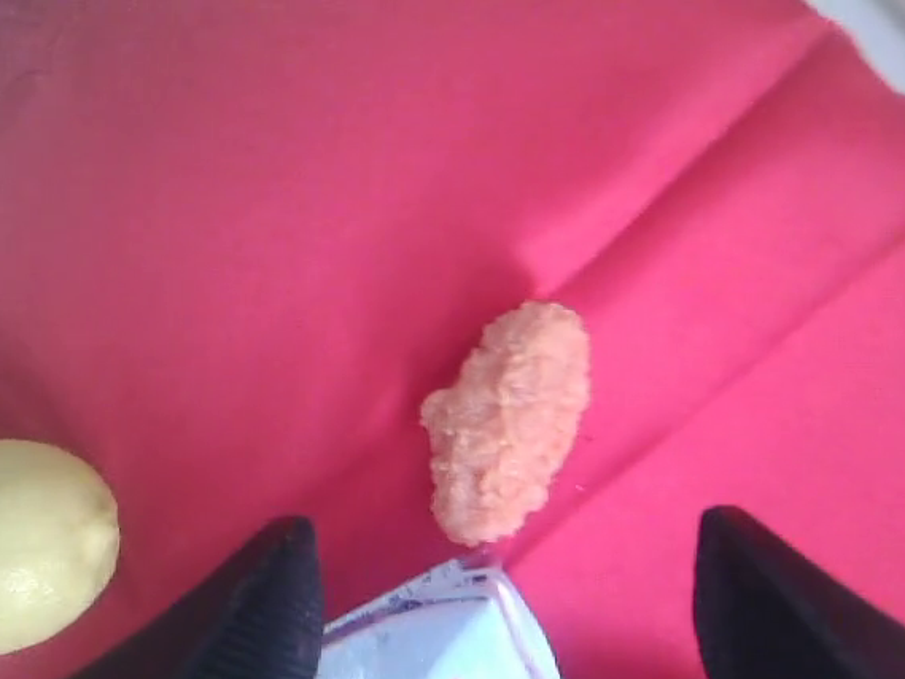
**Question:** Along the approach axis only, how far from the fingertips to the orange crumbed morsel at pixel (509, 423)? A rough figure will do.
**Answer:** The orange crumbed morsel at pixel (509, 423): 9 centimetres.

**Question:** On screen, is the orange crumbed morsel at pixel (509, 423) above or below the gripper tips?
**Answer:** In the image, the orange crumbed morsel at pixel (509, 423) is above the gripper tips.

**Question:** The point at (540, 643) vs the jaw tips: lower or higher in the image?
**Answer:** The point at (540, 643) is lower in the image.

